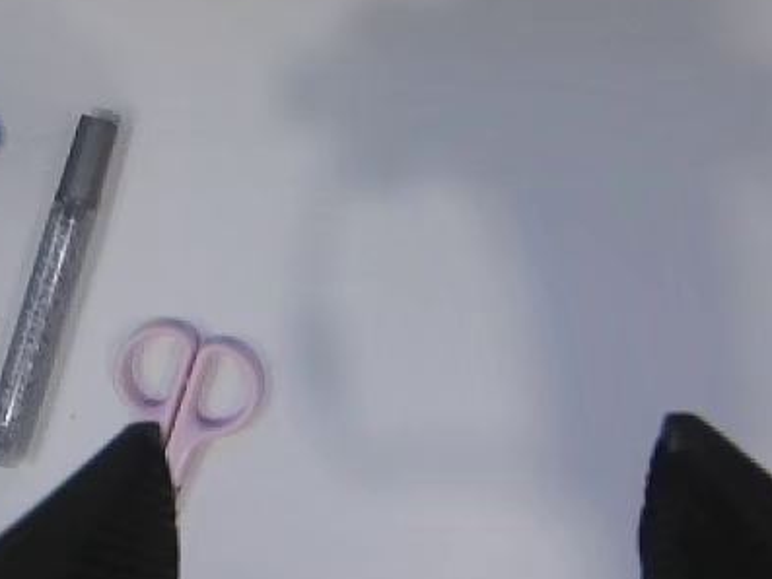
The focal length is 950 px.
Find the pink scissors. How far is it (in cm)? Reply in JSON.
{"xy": [189, 428], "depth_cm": 34.0}
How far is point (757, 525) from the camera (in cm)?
9.0
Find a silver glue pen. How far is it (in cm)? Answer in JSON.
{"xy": [69, 228], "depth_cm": 34.0}
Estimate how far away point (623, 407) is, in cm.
33.0
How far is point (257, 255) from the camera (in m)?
0.343
